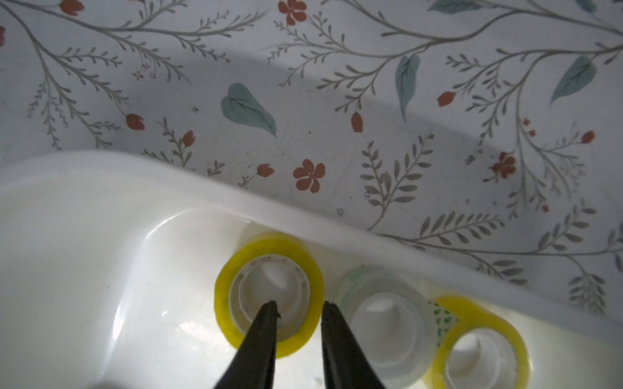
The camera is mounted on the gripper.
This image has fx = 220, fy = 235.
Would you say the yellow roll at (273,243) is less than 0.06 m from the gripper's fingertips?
yes
